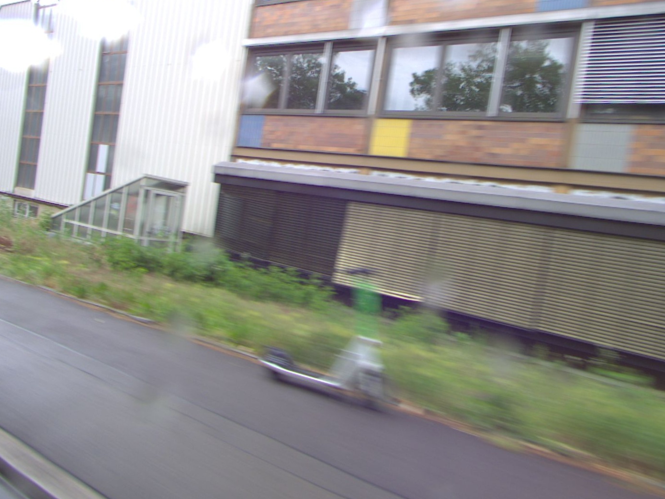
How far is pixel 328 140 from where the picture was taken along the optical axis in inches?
526

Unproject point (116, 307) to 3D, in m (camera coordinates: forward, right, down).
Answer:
(6.87, -3.09, 0.80)

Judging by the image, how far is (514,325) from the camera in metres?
9.91

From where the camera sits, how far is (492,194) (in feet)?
33.3

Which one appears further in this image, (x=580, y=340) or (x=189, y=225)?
(x=189, y=225)

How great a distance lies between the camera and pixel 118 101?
19001mm

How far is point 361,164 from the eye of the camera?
12714 millimetres

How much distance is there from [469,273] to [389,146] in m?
3.92

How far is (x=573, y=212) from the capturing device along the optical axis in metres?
9.24

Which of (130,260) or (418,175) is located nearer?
(130,260)

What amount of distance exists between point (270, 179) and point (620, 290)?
911 centimetres

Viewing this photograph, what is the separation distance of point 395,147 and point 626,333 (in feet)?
21.7

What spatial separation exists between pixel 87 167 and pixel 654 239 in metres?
20.1

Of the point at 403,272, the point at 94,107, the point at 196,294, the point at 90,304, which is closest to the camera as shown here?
the point at 90,304

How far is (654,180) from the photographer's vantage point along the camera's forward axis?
9070 mm

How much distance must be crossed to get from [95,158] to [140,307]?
1530cm

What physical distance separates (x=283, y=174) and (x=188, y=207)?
4806 millimetres

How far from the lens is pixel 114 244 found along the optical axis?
11267 mm

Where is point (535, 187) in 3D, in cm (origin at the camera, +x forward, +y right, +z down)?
(1037, 453, -132)

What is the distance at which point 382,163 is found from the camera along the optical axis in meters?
12.4

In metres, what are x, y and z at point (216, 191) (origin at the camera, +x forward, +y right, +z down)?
(15.78, -3.84, -1.84)

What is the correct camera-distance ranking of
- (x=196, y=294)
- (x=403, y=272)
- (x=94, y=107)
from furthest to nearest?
(x=94, y=107) > (x=403, y=272) > (x=196, y=294)

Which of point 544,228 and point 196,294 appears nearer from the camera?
point 196,294
